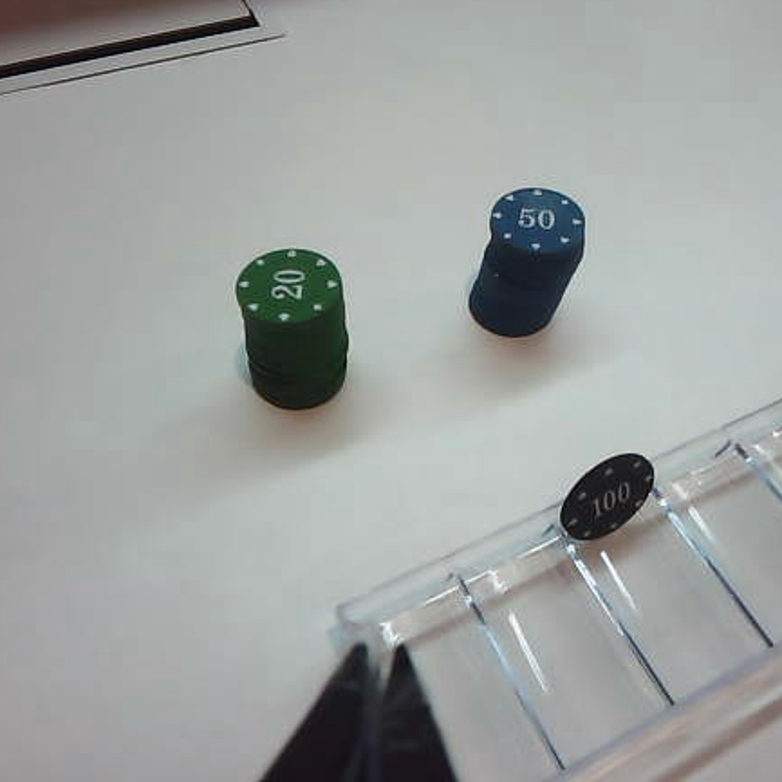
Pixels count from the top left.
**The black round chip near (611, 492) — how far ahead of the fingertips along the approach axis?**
~0.161 metres.

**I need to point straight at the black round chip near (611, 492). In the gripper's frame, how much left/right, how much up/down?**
Right by 0.062 metres and down by 0.101 metres.

